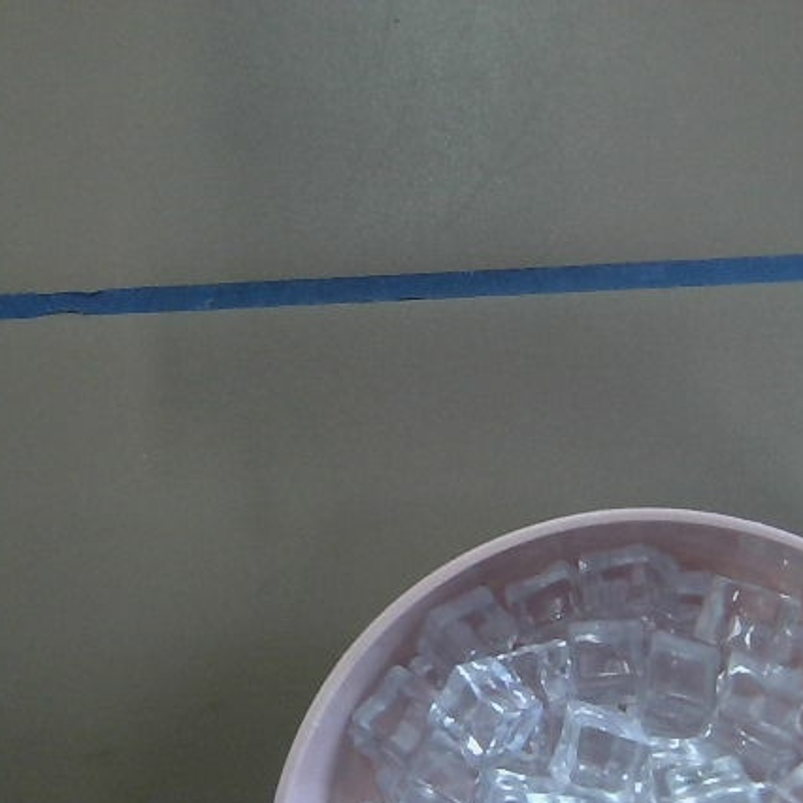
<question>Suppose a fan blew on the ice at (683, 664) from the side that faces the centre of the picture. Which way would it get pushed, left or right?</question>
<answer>right</answer>
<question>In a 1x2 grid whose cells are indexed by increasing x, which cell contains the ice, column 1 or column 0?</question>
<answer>column 1</answer>
